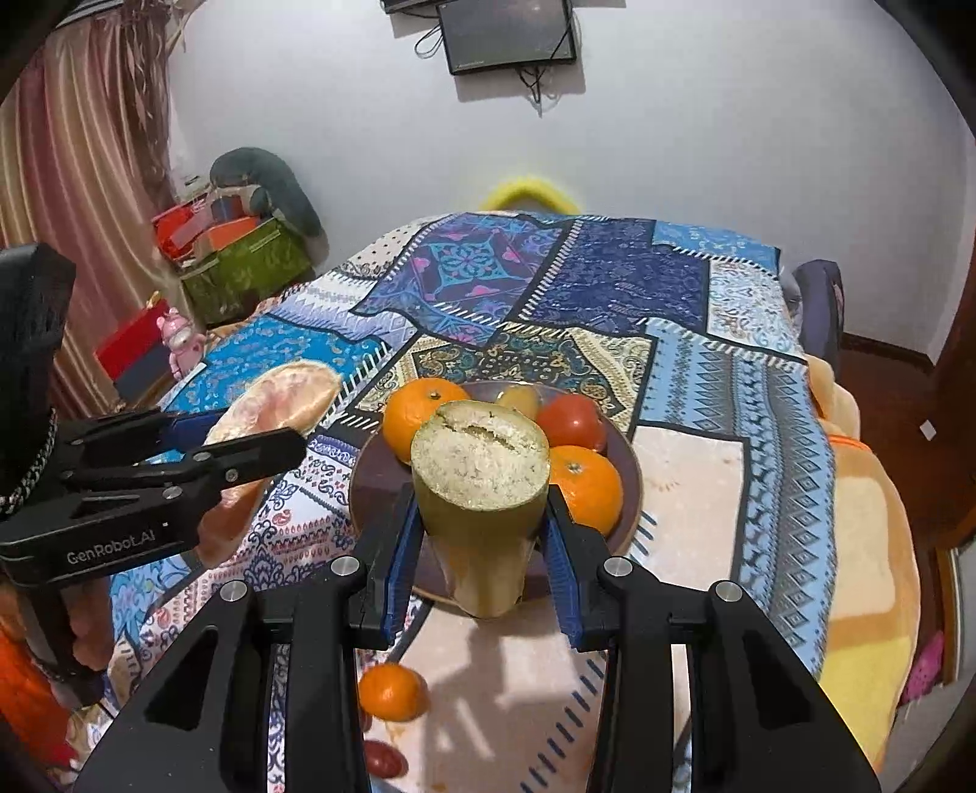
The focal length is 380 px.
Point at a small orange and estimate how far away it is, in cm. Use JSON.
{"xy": [591, 485], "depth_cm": 19.2}
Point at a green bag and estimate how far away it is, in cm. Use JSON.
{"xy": [249, 271], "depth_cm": 122.0}
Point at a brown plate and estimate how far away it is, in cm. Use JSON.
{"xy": [381, 474], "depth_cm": 26.2}
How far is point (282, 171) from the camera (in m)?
1.155
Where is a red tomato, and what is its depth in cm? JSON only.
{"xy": [571, 419], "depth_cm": 23.8}
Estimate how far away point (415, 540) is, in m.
0.095
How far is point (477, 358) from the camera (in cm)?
37.3
